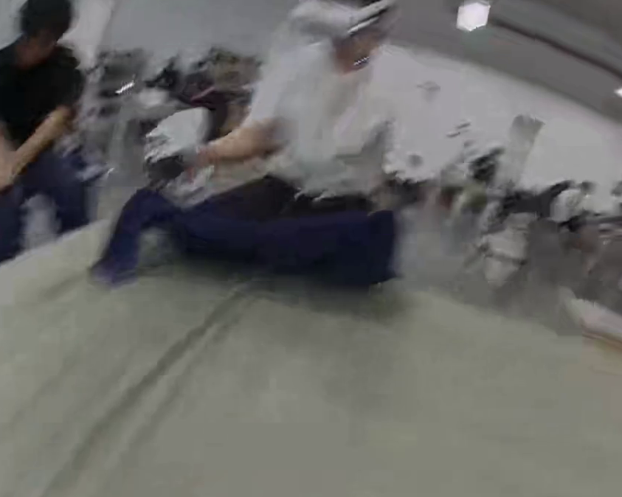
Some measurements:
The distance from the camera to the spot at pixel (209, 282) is 906 millimeters.
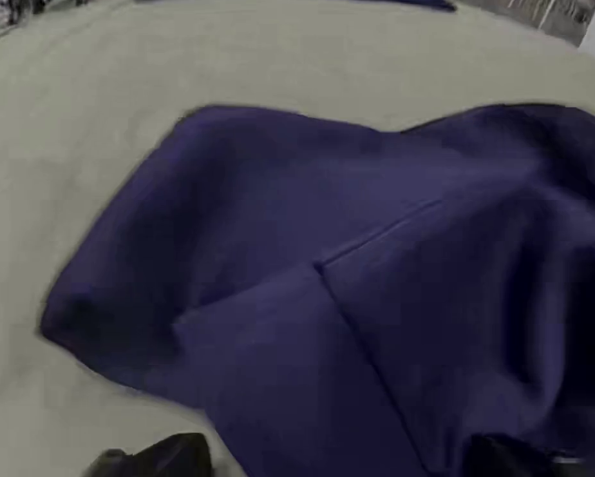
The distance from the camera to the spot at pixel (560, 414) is 102 millimeters.
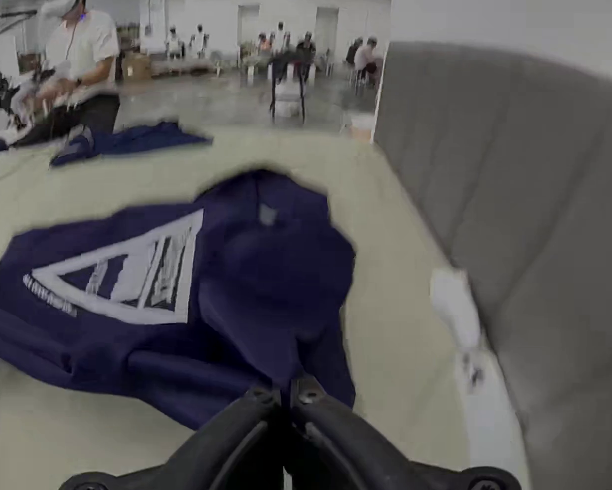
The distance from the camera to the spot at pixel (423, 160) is 557 millimeters.
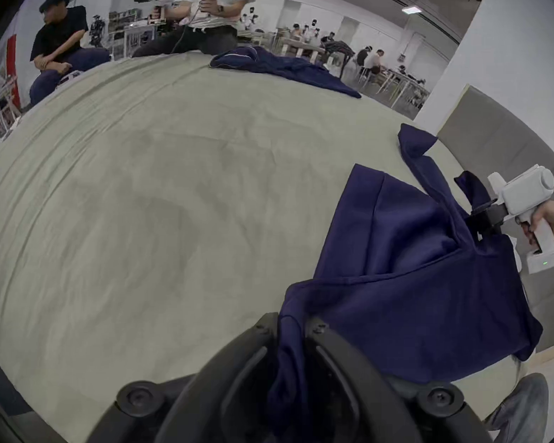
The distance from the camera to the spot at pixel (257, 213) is 202 millimeters.
